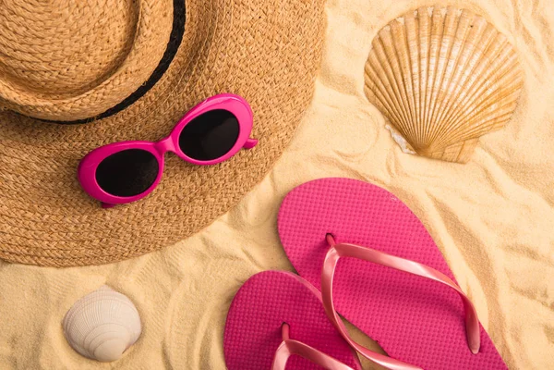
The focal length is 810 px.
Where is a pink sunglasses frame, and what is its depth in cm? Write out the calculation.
Location: (165, 147)
Edges: (82, 184), (250, 110)
Size in the image = √((250 − 82)² + (184 − 110)²) = 184 px
Real size ≈ 13.9 cm
Distance = focal length × real size ÷ size in the image = 810 × 13.9 ÷ 184 = 61.2 cm
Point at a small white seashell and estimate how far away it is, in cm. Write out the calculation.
Location: (102, 325)
Edges: (66, 336), (138, 314)
Size in the image = √((138 − 66)² + (336 − 314)²) = 75 px
Real size ≈ 6.3 cm
Distance = focal length × real size ÷ size in the image = 810 × 6.3 ÷ 75 = 68.0 cm
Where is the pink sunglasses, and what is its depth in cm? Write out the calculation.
Location: (185, 140)
Edges: (83, 188), (251, 114)
Size in the image = √((251 − 83)² + (188 − 114)²) = 184 px
Real size ≈ 14.0 cm
Distance = focal length × real size ÷ size in the image = 810 × 14.0 ÷ 184 = 61.6 cm
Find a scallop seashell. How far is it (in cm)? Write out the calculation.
Location: (441, 80)
Edges: (375, 38), (506, 121)
Size in the image = √((506 − 375)² + (121 − 38)²) = 155 px
Real size ≈ 13.1 cm
Distance = focal length × real size ÷ size in the image = 810 × 13.1 ÷ 155 = 68.5 cm
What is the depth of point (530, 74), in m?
0.685
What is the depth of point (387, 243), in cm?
68.9
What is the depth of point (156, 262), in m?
0.690
